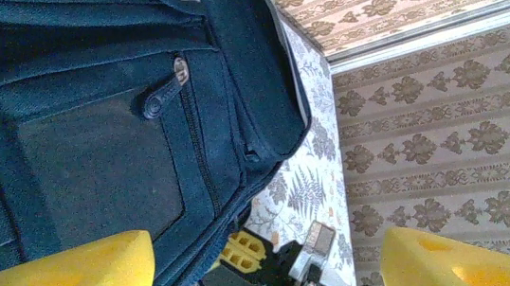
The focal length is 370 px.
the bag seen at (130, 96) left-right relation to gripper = Left.
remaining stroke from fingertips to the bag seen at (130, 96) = 10.3 cm.
